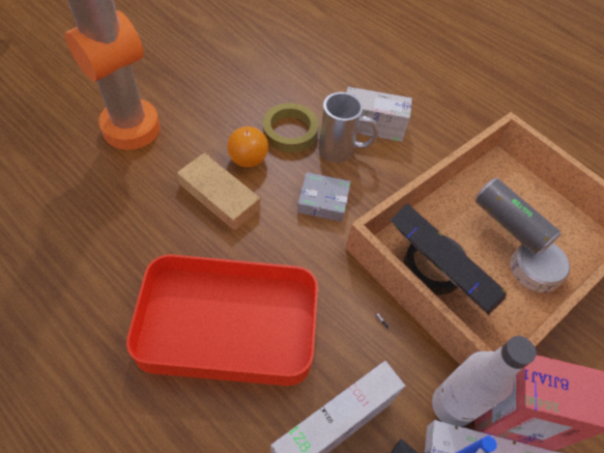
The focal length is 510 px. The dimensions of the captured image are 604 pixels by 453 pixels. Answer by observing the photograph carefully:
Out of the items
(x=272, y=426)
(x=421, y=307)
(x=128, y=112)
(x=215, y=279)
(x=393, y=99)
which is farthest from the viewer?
(x=393, y=99)

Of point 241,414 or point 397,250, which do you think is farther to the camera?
point 397,250

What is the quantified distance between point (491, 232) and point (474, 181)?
11.1 cm

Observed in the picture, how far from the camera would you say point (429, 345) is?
2.506ft

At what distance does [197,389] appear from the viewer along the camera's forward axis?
0.71 metres

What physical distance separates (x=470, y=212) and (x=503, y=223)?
0.09 metres

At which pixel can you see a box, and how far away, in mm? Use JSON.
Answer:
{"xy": [324, 196], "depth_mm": 867}

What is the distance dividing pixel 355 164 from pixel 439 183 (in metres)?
0.15

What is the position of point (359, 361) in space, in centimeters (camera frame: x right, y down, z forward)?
(8.4, 19.7, 74.5)

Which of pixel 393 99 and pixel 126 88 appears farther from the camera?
pixel 393 99

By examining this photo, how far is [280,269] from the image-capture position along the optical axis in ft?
2.55

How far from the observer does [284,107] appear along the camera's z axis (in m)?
0.98

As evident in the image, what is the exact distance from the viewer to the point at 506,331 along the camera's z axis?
0.78 metres

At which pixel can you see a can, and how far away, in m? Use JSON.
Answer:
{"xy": [540, 268], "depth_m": 0.802}

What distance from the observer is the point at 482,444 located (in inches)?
16.73

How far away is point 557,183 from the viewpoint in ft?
3.03

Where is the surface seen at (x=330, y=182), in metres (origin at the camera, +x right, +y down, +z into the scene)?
(0.049, -0.077, 0.885)

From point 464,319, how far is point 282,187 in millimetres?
374

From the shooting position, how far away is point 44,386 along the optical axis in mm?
702
